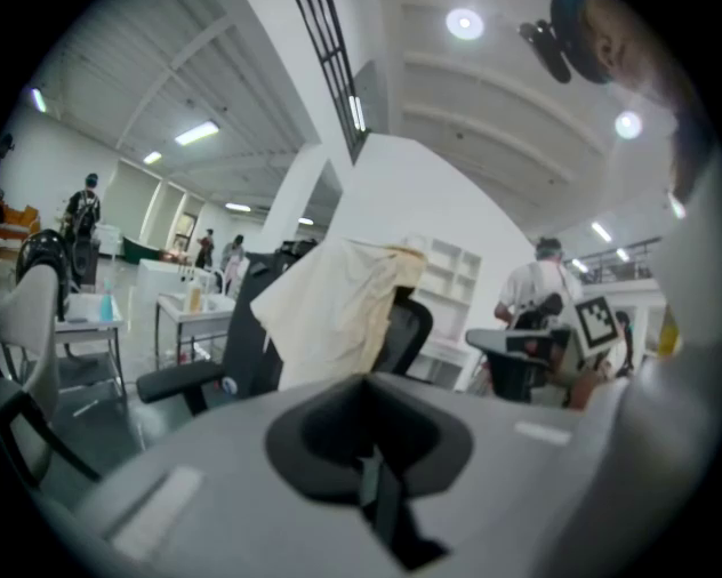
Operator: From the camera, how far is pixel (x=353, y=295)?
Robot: around 50.2 cm
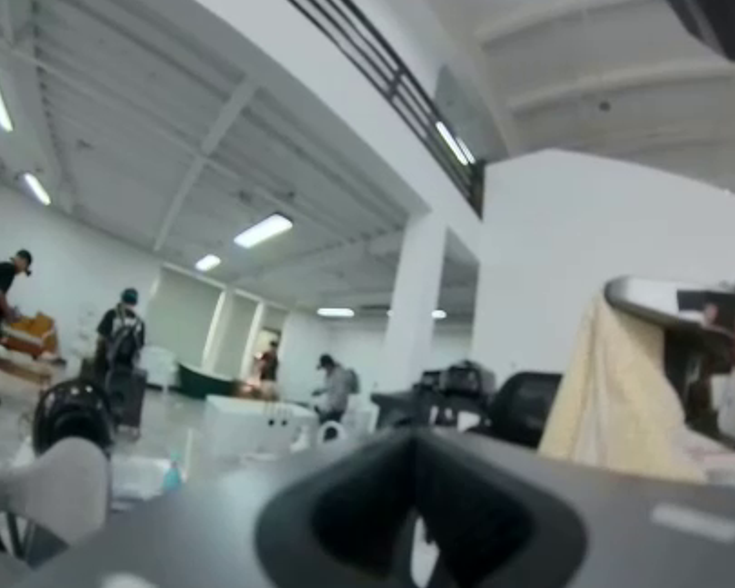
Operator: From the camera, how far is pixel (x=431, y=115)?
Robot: around 239.1 cm
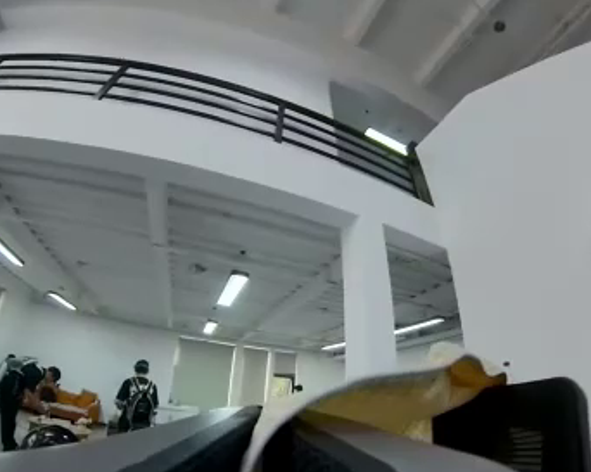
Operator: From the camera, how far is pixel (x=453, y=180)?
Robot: around 230.2 cm
